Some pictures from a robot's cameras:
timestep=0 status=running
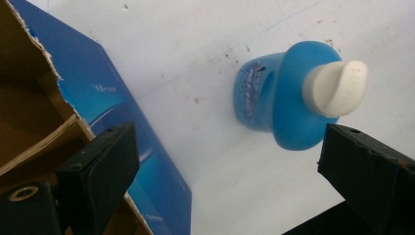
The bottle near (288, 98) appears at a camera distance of 145 mm.
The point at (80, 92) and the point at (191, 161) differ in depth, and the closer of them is the point at (80, 92).
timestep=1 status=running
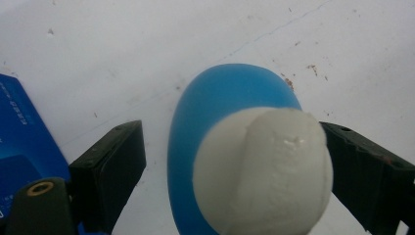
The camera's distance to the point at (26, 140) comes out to 192 mm.
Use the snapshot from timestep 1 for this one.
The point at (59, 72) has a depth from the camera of 229 mm.
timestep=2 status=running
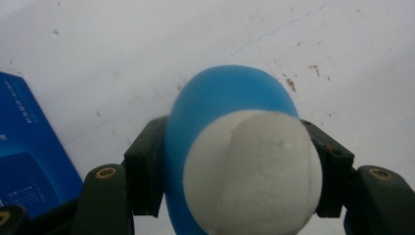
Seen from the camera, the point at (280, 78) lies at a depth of 239 mm.
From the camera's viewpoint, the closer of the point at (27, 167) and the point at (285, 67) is the point at (27, 167).
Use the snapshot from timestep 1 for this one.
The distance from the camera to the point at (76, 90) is 230 mm.
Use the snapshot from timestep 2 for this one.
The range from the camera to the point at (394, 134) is 242 mm.
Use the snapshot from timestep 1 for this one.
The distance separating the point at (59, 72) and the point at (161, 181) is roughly 163 mm.
